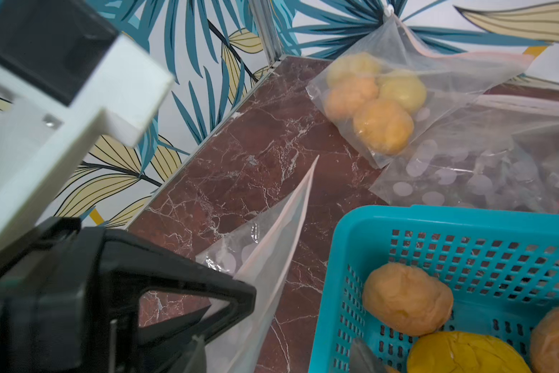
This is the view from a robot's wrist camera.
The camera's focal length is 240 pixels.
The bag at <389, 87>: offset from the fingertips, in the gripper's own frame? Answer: right by 174 millimeters, then up by 82 millimeters, then forward by 354 millimeters
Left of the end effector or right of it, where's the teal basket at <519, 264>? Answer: right
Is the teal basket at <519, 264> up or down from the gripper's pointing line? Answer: down
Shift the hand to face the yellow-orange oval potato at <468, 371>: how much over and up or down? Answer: right by 152 millimeters, then down by 102 millimeters
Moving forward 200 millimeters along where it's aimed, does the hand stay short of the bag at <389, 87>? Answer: yes
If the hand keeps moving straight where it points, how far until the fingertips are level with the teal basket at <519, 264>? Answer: 101 millimeters
